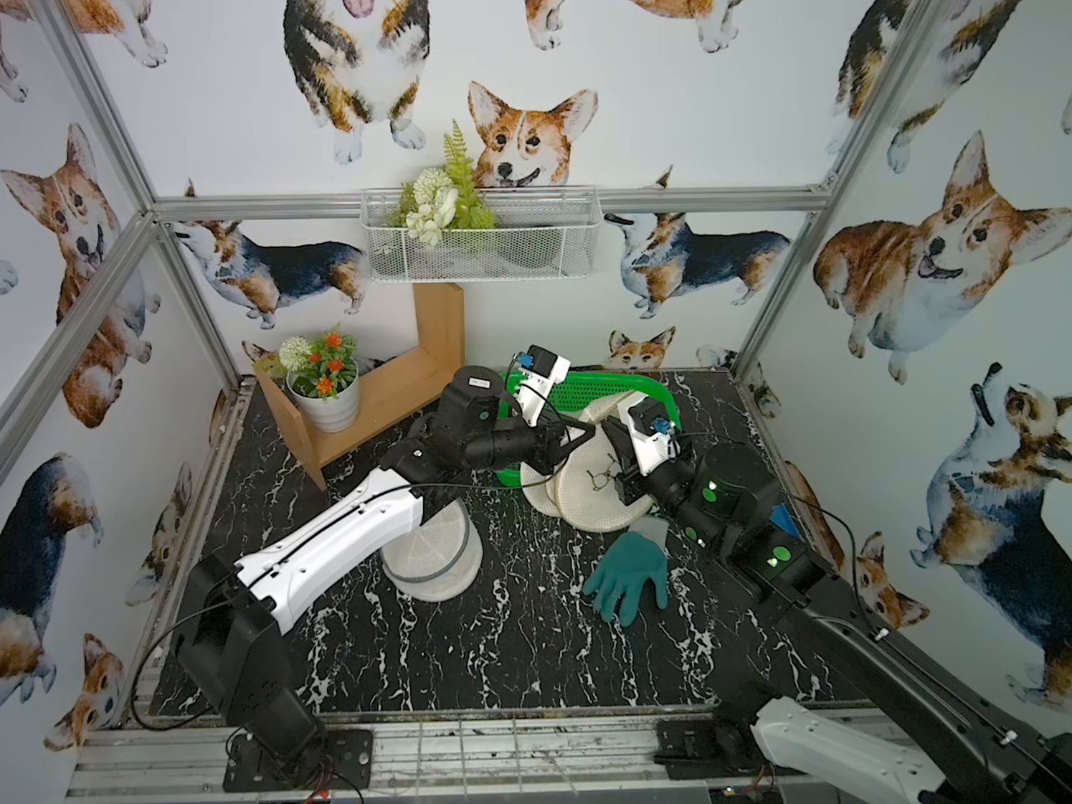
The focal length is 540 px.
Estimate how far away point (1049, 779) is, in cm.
39.2
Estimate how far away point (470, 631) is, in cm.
87.0
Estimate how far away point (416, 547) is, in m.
0.86
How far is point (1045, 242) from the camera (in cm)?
62.7
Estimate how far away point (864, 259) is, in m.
0.90
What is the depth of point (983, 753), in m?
0.41
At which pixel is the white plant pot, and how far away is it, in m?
(337, 413), 0.991 m
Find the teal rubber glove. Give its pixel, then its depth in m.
(637, 556), 0.952 m
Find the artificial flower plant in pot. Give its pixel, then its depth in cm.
(322, 374), 94.2 cm
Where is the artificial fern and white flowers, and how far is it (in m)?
(437, 201), 0.804 m
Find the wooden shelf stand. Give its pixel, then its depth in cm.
(441, 328), 106.0 cm
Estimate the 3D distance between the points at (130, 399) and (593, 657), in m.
0.84
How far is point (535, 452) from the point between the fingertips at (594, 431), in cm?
10.4
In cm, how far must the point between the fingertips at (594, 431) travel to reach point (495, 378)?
18.6
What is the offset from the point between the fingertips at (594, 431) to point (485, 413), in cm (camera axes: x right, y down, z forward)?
-14.7, -2.2, -12.7
